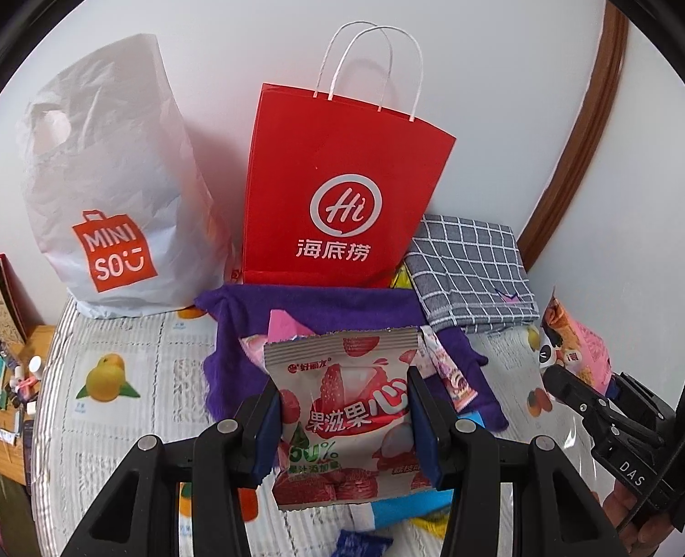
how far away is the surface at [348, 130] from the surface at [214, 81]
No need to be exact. 209 mm
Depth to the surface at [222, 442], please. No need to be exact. 64 mm
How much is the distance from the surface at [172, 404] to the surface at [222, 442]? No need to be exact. 238 mm
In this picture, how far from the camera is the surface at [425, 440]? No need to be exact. 76 mm
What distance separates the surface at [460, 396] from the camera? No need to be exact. 322 mm
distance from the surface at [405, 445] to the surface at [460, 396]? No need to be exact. 284 mm
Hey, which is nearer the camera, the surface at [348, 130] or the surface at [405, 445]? the surface at [405, 445]
